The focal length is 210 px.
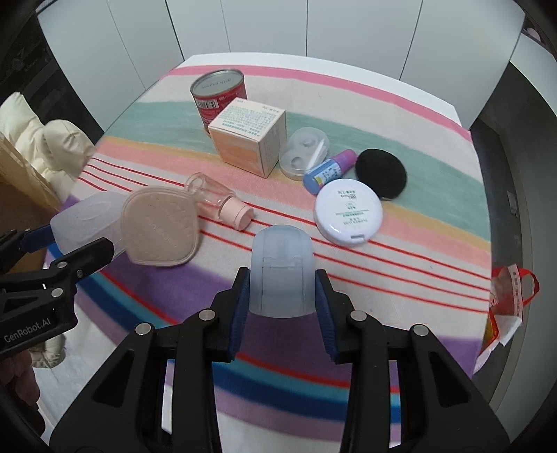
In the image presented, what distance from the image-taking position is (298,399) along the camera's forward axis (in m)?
0.120

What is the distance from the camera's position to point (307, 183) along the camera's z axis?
0.182 m

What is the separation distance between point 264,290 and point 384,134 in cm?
21.6

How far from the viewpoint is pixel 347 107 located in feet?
0.773

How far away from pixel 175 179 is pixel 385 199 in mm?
207

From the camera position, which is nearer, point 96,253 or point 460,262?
point 96,253

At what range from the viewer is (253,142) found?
0.151 meters

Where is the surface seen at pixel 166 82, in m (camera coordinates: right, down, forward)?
(-0.208, -0.253, 0.294)

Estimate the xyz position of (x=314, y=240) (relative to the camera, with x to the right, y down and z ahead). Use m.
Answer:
(0.028, 0.017, 0.171)

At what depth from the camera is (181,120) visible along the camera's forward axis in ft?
0.785

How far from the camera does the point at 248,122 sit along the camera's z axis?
0.156 meters

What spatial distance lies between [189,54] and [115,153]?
136.7cm

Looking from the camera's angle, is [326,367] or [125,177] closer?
[326,367]

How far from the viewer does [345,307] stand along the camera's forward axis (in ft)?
0.272

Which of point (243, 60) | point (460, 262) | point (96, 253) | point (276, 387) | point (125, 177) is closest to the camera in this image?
point (96, 253)

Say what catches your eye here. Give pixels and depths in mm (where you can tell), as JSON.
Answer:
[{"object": "pink-capped clear bottle", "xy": [222, 205]}, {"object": "beige puff case", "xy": [160, 226], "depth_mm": 146}, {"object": "orange carton", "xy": [250, 136], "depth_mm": 151}, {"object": "red can", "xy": [219, 94], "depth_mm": 167}]

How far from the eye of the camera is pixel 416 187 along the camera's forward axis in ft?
0.613

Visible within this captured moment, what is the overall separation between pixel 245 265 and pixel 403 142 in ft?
0.721
